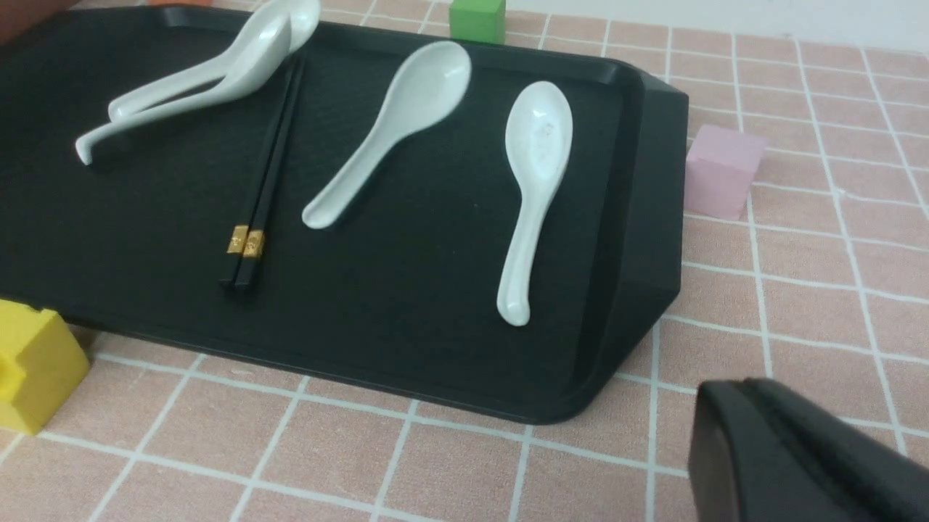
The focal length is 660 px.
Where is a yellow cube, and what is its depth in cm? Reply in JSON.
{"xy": [33, 363], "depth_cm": 25.5}
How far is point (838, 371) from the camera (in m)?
0.285
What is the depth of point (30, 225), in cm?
34.3
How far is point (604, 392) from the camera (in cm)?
27.6
